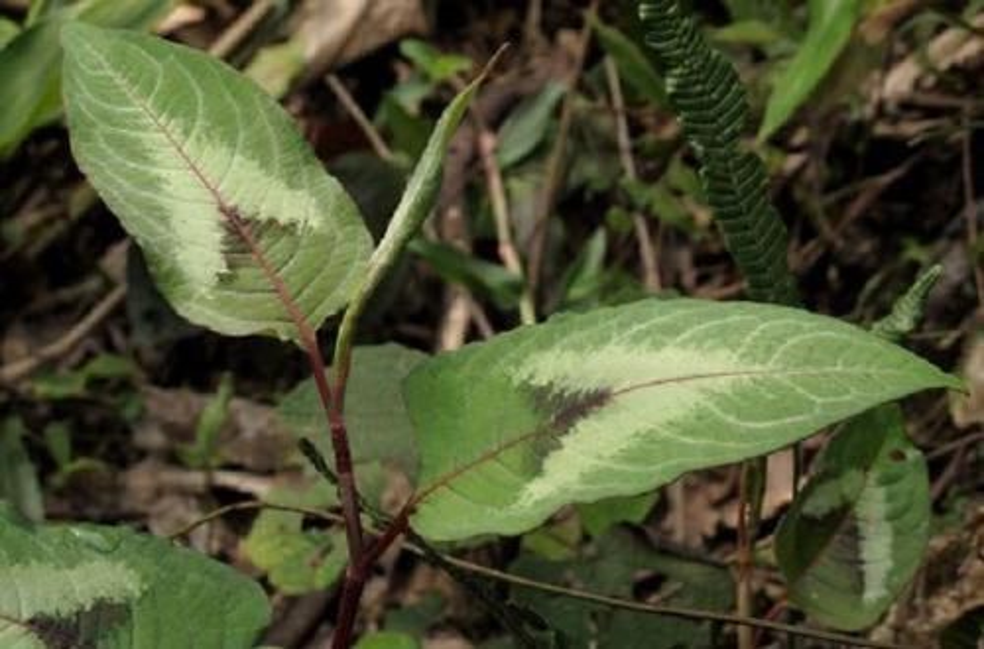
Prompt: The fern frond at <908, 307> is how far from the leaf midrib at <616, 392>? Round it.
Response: 0.09 meters.

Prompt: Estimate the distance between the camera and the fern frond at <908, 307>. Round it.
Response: 0.49 meters.

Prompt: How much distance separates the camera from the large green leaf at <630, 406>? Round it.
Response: 0.43 meters.

